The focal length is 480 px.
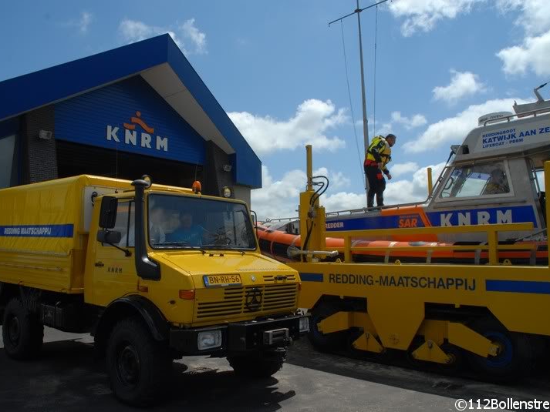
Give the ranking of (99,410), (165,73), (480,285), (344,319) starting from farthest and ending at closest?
(165,73), (344,319), (480,285), (99,410)

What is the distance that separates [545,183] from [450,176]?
2.12m

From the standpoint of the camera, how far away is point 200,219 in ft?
18.6

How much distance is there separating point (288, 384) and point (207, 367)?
1366 millimetres

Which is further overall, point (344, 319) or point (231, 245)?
point (344, 319)

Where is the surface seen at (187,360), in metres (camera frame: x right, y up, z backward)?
(-1.31, -2.30, -7.05)

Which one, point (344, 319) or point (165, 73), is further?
point (165, 73)

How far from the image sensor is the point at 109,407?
4.87 metres

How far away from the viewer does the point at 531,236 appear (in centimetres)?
621

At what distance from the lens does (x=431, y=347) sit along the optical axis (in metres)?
6.18

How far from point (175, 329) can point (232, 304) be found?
0.65m

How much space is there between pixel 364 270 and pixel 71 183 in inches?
165

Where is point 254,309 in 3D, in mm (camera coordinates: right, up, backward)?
(-226, -1117, -5129)

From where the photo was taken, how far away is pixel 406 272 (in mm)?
6408

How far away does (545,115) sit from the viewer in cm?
704

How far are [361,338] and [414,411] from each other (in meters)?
2.15

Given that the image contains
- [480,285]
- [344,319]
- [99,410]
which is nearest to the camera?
[99,410]

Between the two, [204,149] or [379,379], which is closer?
[379,379]

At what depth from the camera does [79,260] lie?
599 centimetres

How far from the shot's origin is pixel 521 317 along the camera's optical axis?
541 cm

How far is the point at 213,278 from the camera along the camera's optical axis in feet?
15.6

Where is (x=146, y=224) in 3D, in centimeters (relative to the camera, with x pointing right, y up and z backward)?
(-139, -20, -510)

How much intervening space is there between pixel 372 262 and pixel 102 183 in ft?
13.6
